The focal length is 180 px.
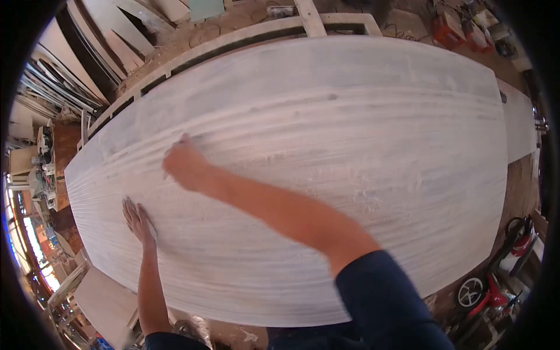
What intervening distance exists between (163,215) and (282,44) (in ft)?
1.561

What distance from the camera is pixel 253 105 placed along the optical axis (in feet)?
1.009

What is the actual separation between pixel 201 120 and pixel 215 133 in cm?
4.4

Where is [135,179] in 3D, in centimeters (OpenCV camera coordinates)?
(-40.5, 1.0, 38.4)

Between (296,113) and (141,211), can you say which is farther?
(141,211)

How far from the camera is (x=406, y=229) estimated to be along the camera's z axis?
303 millimetres

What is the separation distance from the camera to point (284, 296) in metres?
0.361

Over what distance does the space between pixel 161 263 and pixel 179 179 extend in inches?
13.16

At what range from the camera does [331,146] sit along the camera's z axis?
303 millimetres

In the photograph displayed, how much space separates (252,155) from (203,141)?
0.107 m

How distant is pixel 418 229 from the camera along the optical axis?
0.298m

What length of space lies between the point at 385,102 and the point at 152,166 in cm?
53.2

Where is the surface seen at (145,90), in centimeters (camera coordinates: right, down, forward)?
(-42.3, -26.9, 39.7)

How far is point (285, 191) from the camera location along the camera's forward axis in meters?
0.264

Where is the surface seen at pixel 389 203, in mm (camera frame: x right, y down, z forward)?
(215, 54, 305)

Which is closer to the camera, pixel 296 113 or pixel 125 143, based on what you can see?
pixel 296 113

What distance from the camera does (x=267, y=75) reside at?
29.4cm

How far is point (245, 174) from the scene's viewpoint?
0.331 metres

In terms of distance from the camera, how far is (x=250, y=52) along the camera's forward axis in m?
0.287

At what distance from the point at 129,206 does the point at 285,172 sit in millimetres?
466
